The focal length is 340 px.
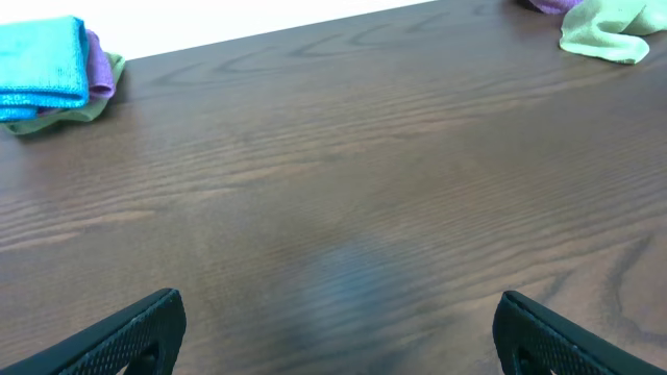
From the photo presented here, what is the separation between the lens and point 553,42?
49.5 centimetres

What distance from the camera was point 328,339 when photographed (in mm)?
217

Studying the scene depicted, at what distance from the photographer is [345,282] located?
244 mm

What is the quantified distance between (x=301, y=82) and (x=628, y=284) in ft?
1.269

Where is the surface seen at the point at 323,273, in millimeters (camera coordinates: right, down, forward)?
(-9, 63, 250)

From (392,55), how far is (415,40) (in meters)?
0.067

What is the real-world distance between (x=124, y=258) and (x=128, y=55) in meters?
0.403

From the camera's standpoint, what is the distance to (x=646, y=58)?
17.62 inches

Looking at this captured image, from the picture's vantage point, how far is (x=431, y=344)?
0.212 metres

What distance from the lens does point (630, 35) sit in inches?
19.06

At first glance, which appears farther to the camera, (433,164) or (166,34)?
(166,34)

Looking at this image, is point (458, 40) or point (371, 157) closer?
point (371, 157)

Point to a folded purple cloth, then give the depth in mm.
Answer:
(97, 63), 410 mm

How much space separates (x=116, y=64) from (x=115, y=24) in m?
0.069

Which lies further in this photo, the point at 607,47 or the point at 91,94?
the point at 607,47

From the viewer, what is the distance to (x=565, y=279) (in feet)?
0.781

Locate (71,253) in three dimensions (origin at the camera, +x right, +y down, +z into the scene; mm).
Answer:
(-215, 53, 272)

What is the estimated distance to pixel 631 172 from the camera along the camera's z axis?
0.307 meters
